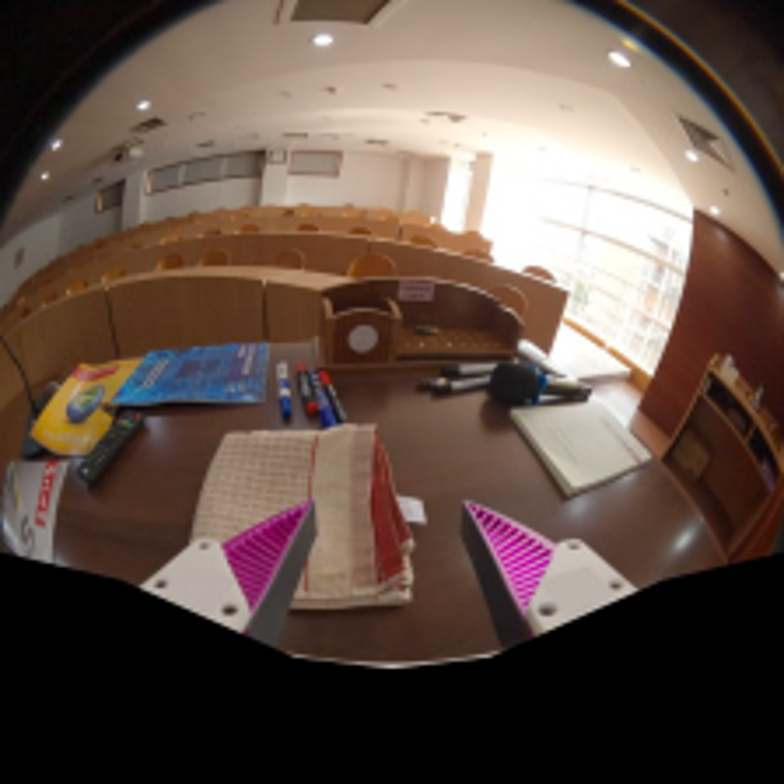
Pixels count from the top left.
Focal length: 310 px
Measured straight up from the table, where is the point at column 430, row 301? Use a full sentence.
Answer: The point at column 430, row 301 is 9.9 centimetres above the table.
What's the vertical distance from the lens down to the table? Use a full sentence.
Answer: The camera is 27.0 centimetres above the table.
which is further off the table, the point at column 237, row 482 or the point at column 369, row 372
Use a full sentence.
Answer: The one that's higher is the point at column 237, row 482.
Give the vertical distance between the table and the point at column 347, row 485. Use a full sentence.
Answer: The point at column 347, row 485 is 3.5 centimetres above the table.
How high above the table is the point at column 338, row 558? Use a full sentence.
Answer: Relative to the table, the height of the point at column 338, row 558 is 1.6 centimetres.
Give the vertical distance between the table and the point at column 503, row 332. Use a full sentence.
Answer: The point at column 503, row 332 is 6.1 centimetres above the table.
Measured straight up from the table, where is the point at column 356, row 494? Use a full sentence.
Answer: The point at column 356, row 494 is 3.3 centimetres above the table.
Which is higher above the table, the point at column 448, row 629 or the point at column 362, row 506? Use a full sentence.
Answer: Of the point at column 448, row 629 and the point at column 362, row 506, the point at column 362, row 506 is higher.
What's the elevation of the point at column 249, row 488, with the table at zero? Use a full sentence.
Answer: Measured up from the table, the point at column 249, row 488 is at 2.5 centimetres.
